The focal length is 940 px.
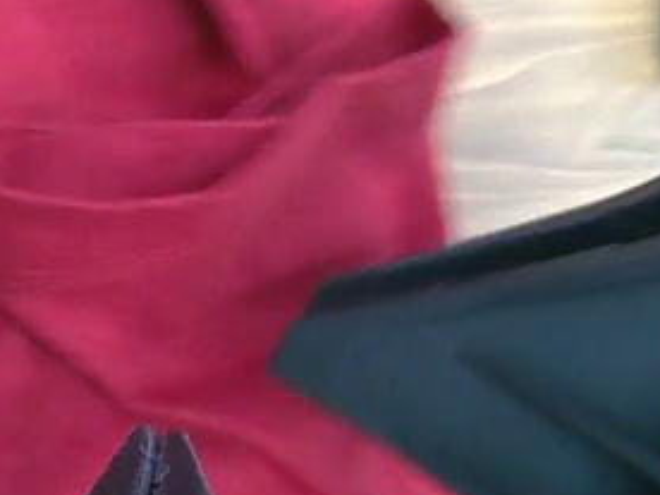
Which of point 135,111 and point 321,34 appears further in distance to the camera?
point 321,34

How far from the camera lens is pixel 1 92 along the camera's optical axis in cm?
19.5

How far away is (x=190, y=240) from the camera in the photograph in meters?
0.202

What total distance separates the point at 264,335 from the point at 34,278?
60 mm

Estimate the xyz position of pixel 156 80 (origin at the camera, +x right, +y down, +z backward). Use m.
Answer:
(-0.041, -0.040, -0.223)

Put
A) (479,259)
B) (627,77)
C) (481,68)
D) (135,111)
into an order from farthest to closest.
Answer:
(627,77)
(481,68)
(135,111)
(479,259)

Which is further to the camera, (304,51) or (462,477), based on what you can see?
(304,51)

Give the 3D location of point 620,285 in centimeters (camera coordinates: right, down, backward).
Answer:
(4.7, 0.7, -16.1)

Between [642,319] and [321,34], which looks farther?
[321,34]

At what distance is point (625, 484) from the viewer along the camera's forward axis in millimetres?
167

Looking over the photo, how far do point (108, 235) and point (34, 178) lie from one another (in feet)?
0.065

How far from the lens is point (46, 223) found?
0.179 meters

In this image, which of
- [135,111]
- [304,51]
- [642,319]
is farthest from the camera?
[304,51]

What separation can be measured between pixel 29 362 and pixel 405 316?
8.1cm

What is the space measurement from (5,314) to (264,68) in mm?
90

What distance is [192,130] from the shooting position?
0.678 feet

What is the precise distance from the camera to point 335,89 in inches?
9.06

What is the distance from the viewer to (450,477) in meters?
0.173

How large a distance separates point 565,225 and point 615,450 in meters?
0.051

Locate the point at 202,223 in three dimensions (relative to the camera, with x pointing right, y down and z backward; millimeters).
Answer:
(-28, -5, -201)

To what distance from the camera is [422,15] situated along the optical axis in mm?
255

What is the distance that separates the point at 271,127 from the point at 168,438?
99 millimetres

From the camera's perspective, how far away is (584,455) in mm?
168
